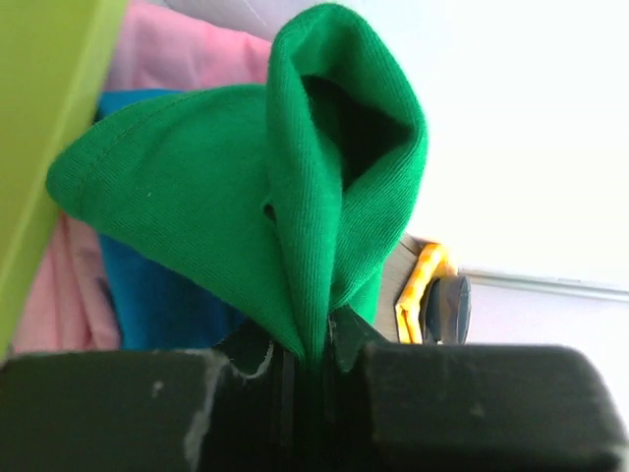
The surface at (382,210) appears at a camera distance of 10.8 cm.
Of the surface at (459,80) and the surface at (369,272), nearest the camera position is the surface at (369,272).
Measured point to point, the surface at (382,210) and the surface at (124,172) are 7.1 cm apart.
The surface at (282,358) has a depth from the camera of 8.0 cm.
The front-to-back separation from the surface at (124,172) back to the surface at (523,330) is 74.0 cm.
